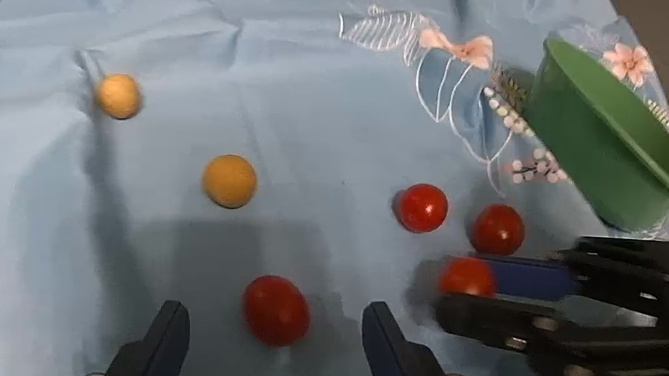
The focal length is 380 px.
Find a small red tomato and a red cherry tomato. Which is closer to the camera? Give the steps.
Small red tomato: pixel (421, 209), depth ≈ 19.0 cm
Red cherry tomato: pixel (275, 307), depth ≈ 14.4 cm
Depths: 14.4 < 19.0
Answer: red cherry tomato
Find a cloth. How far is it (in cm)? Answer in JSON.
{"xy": [12, 231], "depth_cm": 15.2}
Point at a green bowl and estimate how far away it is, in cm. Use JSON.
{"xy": [603, 136], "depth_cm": 19.4}
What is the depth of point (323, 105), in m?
0.25
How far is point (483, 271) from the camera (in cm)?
14.9
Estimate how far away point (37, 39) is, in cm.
24.3
